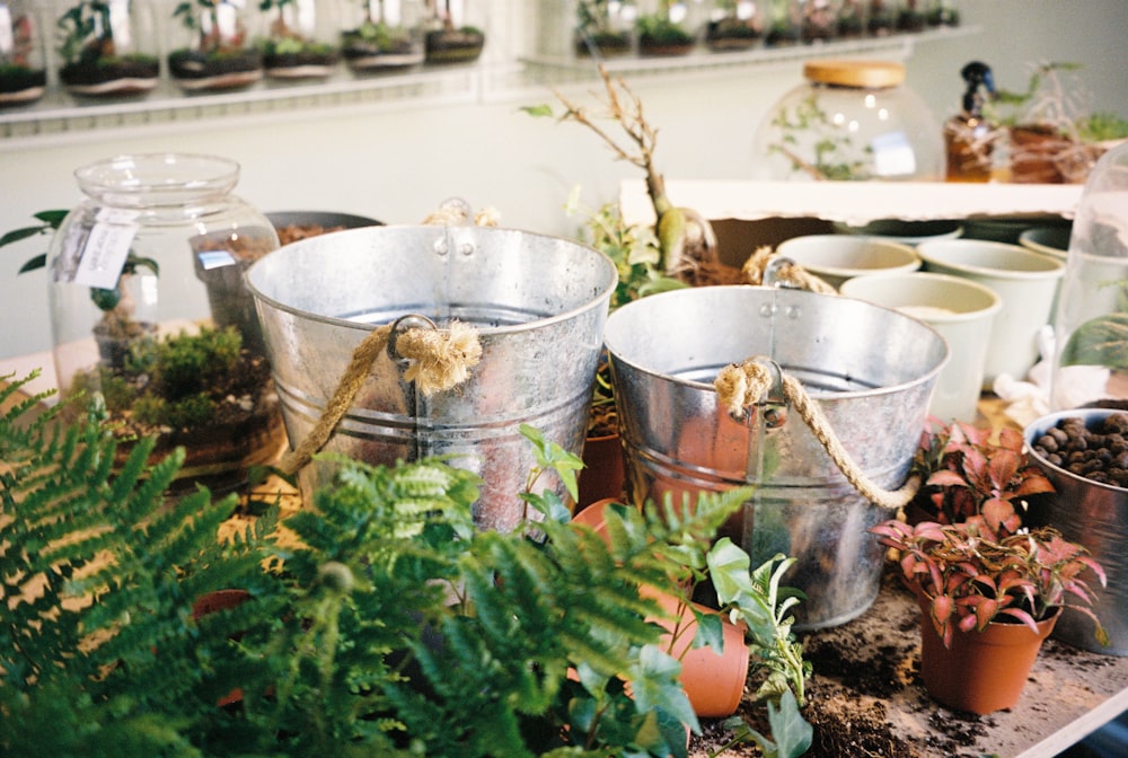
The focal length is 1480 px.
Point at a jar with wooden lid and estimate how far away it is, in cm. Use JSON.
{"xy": [851, 128], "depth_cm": 194.7}
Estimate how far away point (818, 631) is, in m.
1.08
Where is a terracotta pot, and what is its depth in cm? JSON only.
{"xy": [696, 663], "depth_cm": 96.2}
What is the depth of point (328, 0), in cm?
228.8
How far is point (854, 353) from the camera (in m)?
1.18
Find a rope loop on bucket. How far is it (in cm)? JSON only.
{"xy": [758, 387], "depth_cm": 95.8}
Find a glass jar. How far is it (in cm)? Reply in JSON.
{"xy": [167, 309], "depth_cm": 128.4}
